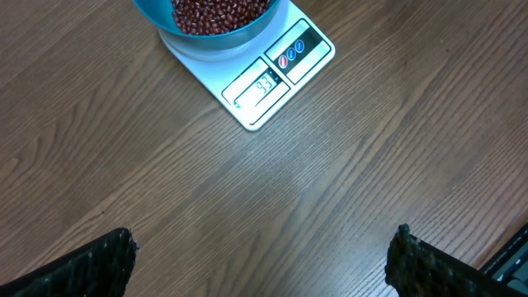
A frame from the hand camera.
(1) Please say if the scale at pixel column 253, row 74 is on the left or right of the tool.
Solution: Left
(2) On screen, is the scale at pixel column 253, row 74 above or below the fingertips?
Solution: Above
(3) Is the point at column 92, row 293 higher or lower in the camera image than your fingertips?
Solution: Lower
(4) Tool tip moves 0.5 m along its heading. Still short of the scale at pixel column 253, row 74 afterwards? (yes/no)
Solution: No
